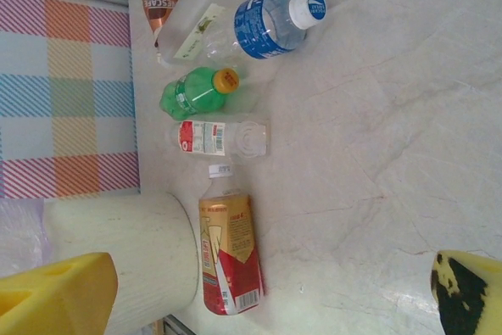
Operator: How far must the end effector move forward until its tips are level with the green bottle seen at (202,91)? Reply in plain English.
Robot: Around 350 mm to go.
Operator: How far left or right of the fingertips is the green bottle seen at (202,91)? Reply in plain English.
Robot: Just about 88 mm to the left.
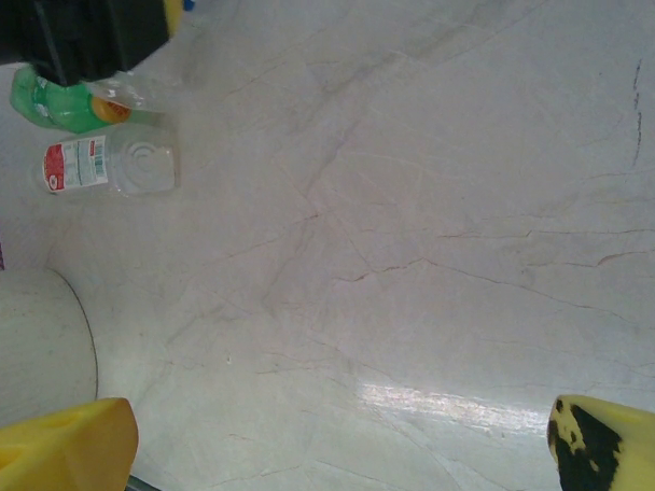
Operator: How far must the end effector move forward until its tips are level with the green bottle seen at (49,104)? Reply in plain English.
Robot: Around 332 mm to go.
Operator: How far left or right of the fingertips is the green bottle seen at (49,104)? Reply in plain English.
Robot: Just about 260 mm to the left.
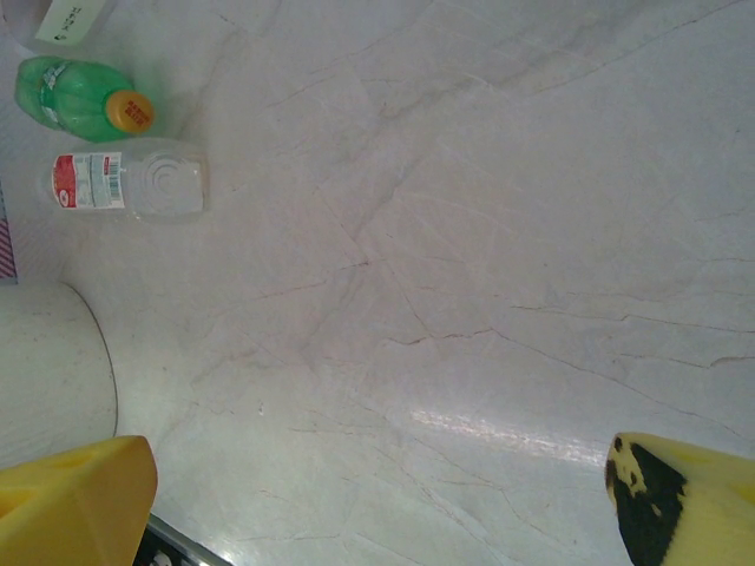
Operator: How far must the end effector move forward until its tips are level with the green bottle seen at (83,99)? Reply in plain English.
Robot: Around 305 mm to go.
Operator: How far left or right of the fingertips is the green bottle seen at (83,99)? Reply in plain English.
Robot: Just about 222 mm to the left.
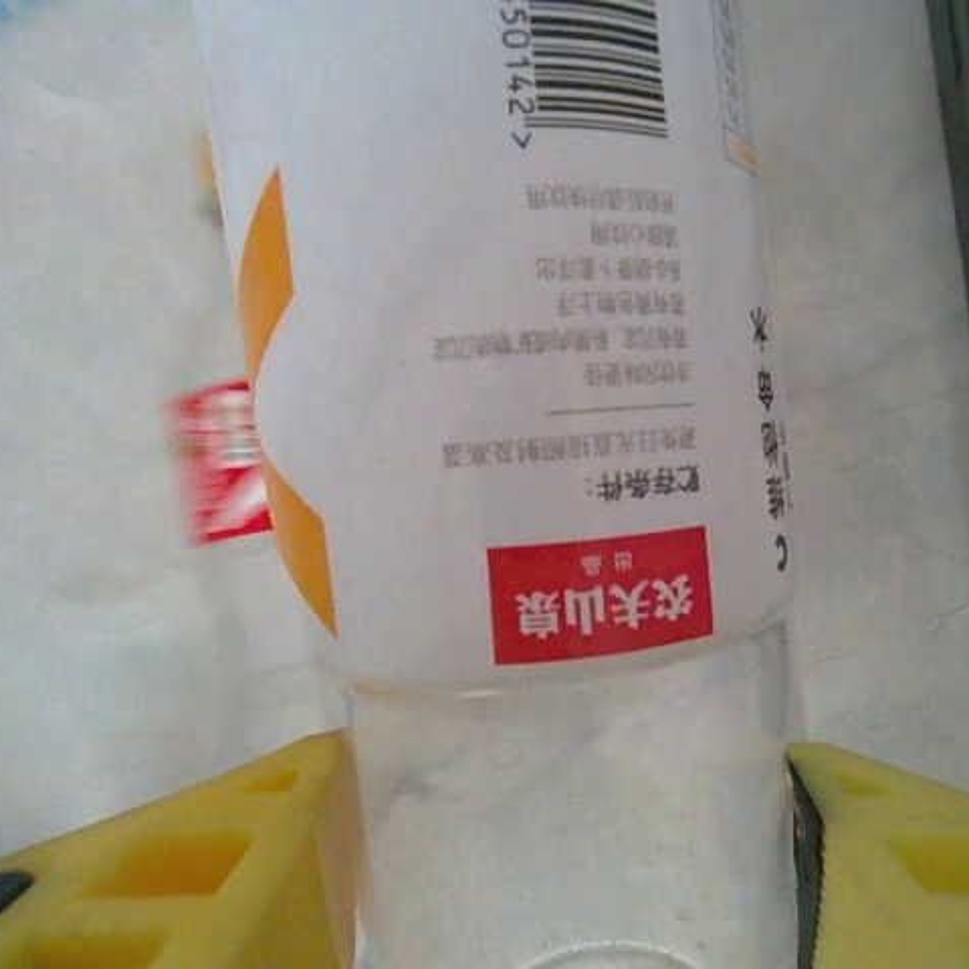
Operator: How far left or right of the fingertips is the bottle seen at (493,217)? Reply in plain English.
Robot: Just about 7 mm to the left.
